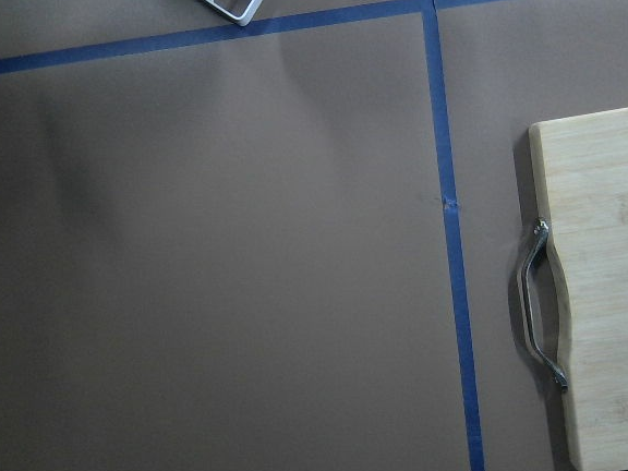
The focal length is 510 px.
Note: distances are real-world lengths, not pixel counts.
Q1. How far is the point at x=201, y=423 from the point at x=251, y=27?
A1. 27.5 centimetres

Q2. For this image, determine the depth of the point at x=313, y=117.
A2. 34.0 centimetres

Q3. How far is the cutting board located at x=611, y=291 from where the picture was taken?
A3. 32.5 centimetres

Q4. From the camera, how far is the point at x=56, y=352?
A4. 35.9 centimetres

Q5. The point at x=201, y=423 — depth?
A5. 35.9 centimetres

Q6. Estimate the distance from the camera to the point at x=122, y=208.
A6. 35.0 centimetres

